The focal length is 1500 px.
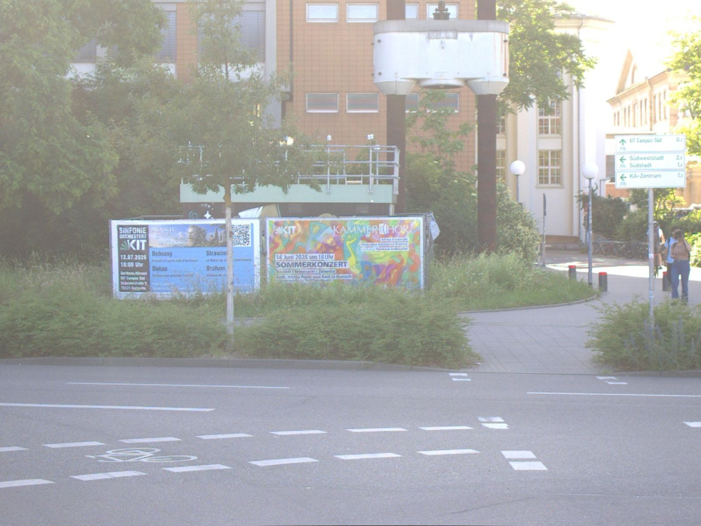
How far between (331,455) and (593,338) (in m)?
13.8

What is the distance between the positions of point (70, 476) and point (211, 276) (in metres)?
21.8

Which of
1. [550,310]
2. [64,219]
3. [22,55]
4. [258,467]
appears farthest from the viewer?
[64,219]

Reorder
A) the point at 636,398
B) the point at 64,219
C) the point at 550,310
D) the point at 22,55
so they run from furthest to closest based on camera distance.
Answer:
the point at 64,219 → the point at 22,55 → the point at 550,310 → the point at 636,398

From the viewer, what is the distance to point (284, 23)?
2385 inches

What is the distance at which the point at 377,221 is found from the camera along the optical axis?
32.5 meters

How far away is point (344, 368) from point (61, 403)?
6.14 meters

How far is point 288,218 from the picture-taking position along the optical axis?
106 feet

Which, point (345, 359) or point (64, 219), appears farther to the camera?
point (64, 219)

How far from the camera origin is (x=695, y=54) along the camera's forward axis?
194ft

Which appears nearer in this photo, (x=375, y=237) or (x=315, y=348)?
(x=315, y=348)

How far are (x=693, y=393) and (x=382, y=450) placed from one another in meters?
6.88

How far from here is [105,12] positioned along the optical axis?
4018 centimetres

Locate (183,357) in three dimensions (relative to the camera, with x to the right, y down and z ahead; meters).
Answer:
(-2.51, 1.41, 22.64)

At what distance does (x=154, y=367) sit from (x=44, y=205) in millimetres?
21798

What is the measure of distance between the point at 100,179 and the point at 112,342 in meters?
12.5

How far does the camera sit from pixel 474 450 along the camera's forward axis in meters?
12.5

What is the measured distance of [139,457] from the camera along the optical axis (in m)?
12.1

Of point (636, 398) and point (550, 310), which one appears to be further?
point (550, 310)

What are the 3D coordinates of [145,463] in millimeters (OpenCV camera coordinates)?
(-1595, 1547, 11692)

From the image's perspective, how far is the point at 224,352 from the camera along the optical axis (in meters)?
22.9

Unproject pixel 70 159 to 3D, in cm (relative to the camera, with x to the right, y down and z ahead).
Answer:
(-650, -238, 3492)

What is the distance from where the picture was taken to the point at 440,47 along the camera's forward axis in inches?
1537
